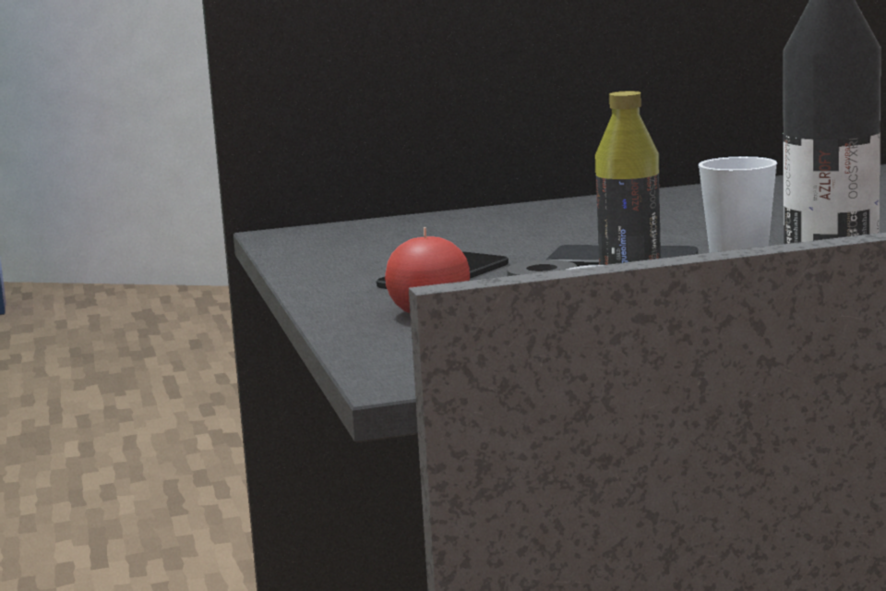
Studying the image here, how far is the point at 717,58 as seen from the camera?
207.3 centimetres

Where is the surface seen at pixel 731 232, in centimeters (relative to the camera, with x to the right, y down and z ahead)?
(28.6, -6.3, 156.2)

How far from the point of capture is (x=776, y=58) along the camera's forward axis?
2.094 m

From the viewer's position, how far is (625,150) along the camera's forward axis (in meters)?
1.512

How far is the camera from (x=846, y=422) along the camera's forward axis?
101.5 centimetres

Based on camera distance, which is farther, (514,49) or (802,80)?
(514,49)

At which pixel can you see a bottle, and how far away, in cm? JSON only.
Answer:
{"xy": [628, 186], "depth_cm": 151.7}

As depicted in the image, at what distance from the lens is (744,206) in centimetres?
155.0

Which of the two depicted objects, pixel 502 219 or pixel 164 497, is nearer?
pixel 502 219

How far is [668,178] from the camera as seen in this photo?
2.093 metres

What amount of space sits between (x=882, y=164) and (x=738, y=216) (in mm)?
697

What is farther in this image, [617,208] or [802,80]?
[617,208]

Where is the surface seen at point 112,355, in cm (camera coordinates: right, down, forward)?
(-87.8, 15.8, 417.4)

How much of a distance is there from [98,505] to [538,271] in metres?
1.733

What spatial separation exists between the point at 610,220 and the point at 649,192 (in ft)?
0.151

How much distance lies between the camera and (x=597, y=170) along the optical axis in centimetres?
153.6

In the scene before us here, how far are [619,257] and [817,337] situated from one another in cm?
54.8

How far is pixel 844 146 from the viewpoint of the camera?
1432 millimetres
